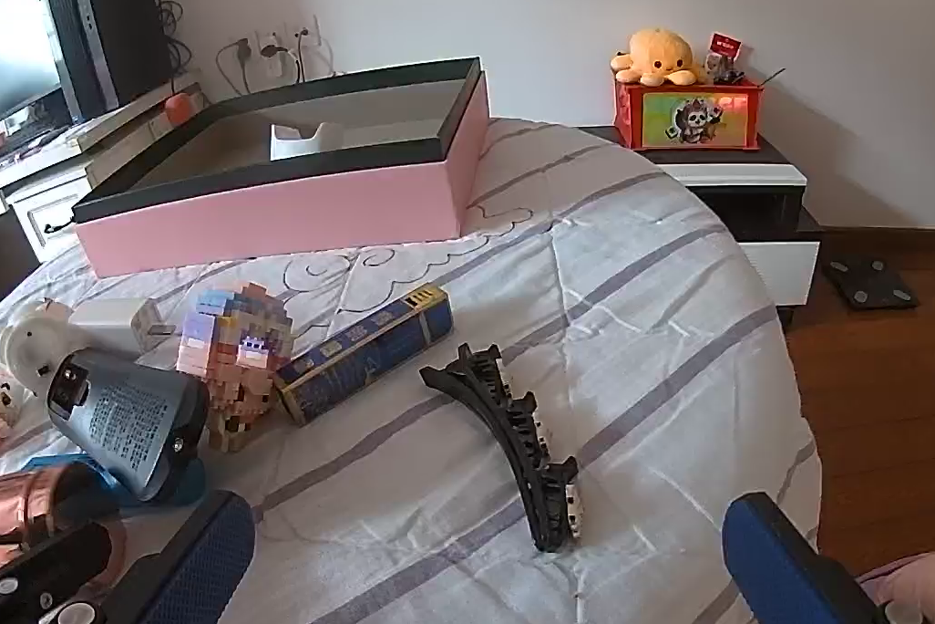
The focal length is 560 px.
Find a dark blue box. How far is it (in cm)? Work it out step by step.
Position in the image: (364, 367)
Edges: (281, 403), (448, 300)
Size in pixels = √((448 - 281)² + (403 - 300)²) = 196 px
Physical size ≈ 8.0 cm
Depth = focal length × physical size / size in pixels = 560 × 8.0 / 196 = 22.9 cm
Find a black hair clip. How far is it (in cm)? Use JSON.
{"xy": [514, 435], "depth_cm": 17.6}
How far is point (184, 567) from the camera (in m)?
0.08
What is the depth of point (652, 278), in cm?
25.1
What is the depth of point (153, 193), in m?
0.31
